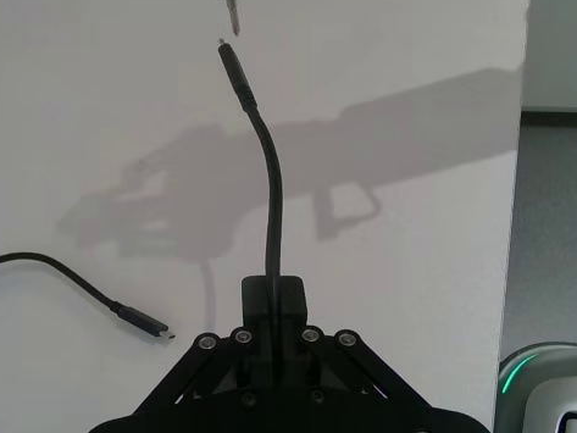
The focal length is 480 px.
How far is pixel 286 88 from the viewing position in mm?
373

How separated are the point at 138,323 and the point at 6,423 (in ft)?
0.292

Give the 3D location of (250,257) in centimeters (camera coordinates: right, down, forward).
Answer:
(-2.3, 2.5, 29.0)

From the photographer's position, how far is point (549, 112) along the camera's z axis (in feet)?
4.644

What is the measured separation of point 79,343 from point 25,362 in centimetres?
3.4

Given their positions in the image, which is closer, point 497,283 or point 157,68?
point 497,283

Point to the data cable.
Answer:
(271, 206)

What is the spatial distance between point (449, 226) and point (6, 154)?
316mm

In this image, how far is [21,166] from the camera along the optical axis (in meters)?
0.336

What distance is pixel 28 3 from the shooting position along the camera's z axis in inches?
18.43

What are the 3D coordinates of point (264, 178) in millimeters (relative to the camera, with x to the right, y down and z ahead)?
(-17, -25, 325)

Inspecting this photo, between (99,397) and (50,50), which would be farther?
(50,50)

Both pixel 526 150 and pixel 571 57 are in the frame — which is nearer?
pixel 571 57

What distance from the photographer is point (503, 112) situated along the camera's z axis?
13.69 inches

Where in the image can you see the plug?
(238,73)

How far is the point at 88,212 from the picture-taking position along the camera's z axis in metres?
0.311

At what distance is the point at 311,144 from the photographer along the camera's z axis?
1.116ft

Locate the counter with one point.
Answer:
(14,128)

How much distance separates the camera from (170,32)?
423mm

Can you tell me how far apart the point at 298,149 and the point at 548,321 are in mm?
976
